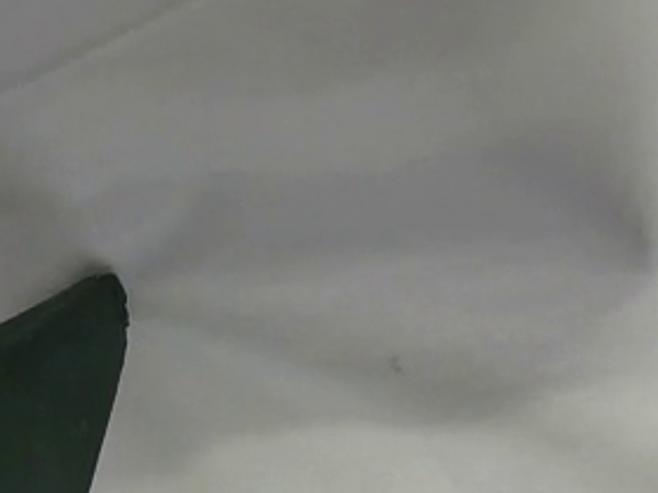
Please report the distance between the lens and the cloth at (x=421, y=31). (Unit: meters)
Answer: 0.136 m
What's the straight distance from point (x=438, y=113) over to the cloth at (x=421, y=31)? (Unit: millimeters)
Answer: 14 mm
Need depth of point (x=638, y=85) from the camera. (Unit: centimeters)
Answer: 14.2 cm
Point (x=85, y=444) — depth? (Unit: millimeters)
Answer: 137 mm
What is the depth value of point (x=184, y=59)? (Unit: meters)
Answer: 0.137 m
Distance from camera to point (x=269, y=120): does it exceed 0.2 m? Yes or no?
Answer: no
